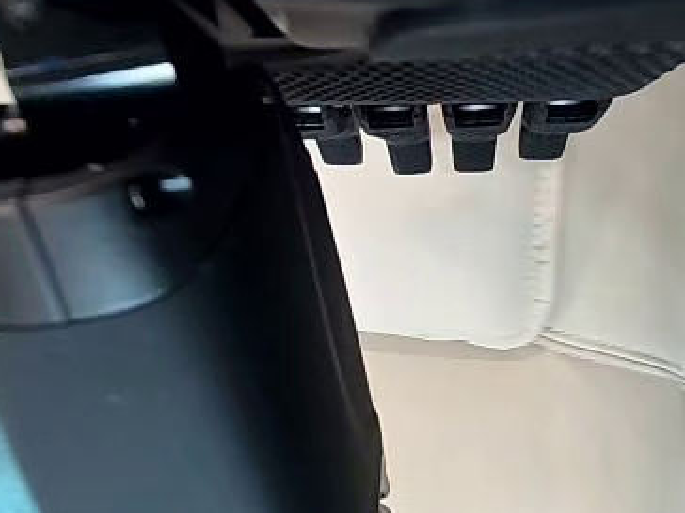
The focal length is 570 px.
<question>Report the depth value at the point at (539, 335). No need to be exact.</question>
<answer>Roughly 26 centimetres</answer>
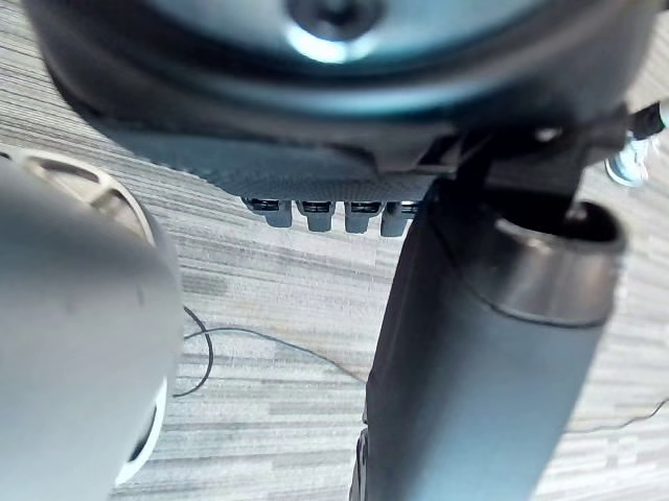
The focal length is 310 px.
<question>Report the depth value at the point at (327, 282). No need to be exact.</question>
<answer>Roughly 66 centimetres</answer>
